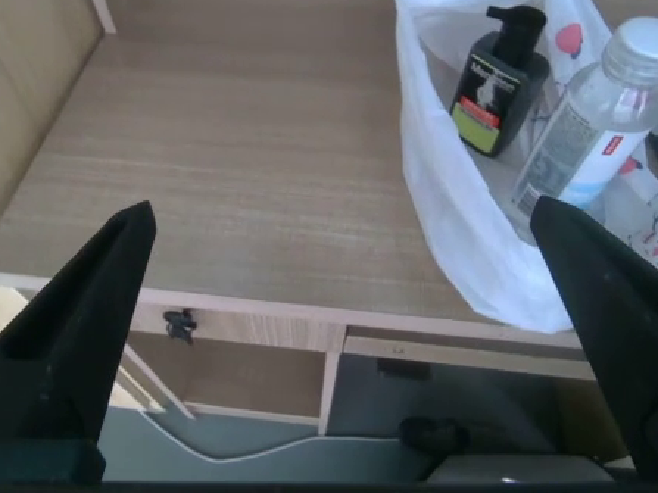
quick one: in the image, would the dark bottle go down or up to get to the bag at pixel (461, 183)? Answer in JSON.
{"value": "down"}
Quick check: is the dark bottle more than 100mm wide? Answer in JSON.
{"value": false}
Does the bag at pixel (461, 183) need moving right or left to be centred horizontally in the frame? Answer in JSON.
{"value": "left"}
